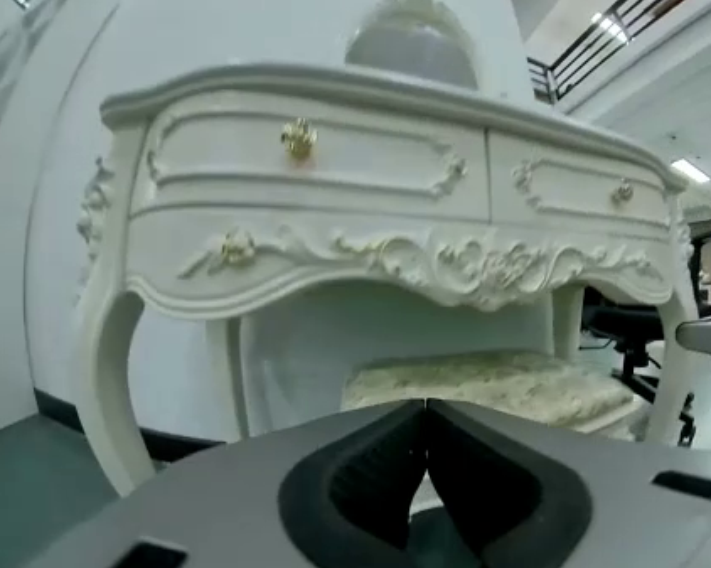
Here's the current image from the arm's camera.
**Estimate how far the surface at 507,273 lies from the table near 395,171 in the physical scene. (Unit: millimetres)
If something is missing from the image, reply "NOT_FOUND".**
About 161 millimetres.

**What's the 3D distance the surface at 511,228 to the surface at 238,413 (millimetres)?**
Close to 704 millimetres.

**How far does the camera sit from the surface at 236,198 (millimetres)?**
230 millimetres from the camera.

